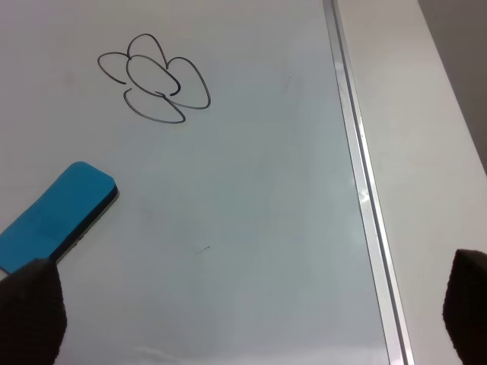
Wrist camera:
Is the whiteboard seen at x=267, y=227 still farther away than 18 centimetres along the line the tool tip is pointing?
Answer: Yes.
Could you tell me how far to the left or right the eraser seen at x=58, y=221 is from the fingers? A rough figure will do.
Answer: Seen from the wrist camera, the eraser seen at x=58, y=221 is offset from the fingertips by 16 centimetres to the left.
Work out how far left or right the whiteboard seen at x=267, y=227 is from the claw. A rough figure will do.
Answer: Compared with the fingertips, the whiteboard seen at x=267, y=227 sits off to the side by 3 centimetres to the right.
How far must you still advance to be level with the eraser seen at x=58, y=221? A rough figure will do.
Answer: Projected onto the approach axis, the distance from the fingertips to the eraser seen at x=58, y=221 comes to 27 centimetres.
